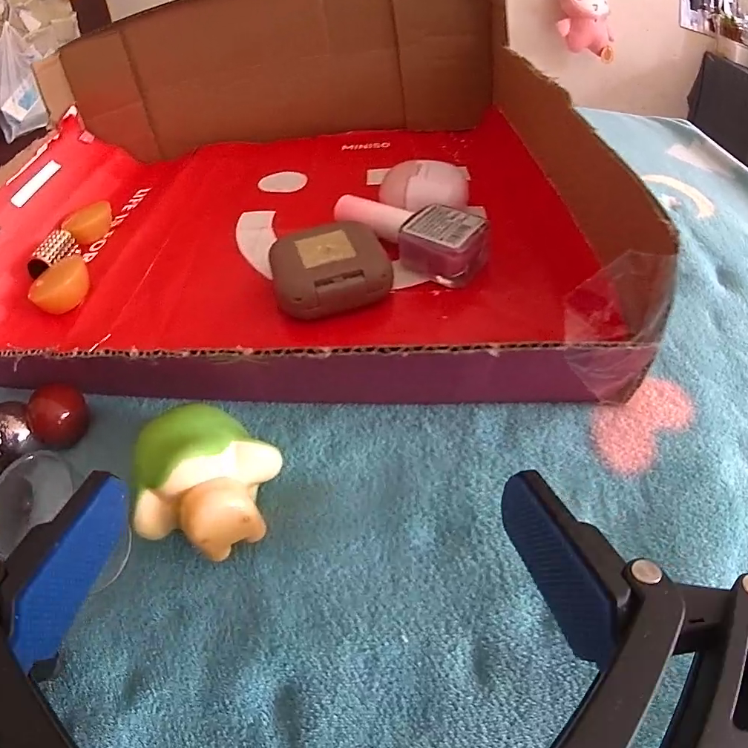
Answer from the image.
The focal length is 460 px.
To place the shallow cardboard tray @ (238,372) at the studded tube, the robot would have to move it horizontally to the left in the image.
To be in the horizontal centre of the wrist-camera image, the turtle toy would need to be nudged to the right.
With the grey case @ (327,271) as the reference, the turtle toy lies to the left in the picture.
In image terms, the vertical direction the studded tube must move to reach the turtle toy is down.
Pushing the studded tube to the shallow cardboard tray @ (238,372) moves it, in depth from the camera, closer
